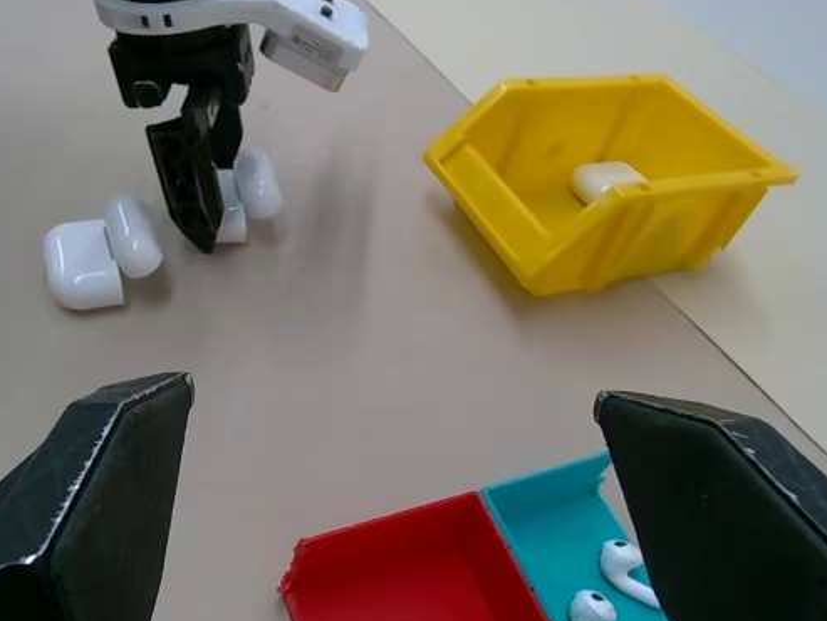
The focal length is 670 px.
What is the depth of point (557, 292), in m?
0.374
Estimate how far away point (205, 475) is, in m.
0.260
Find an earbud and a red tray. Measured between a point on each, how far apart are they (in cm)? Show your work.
Earbud: pixel (591, 611), depth ≈ 23.6 cm
Red tray: pixel (428, 574), depth ≈ 24.5 cm
Difference across the image ≈ 5.8 cm
Depth difference = 24.5 − 23.6 = 0.9 cm
Total distance = √(difference across the image² + depth difference²) = √(5.8² + 0.9²) = 5.9 cm
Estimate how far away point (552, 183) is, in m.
0.450
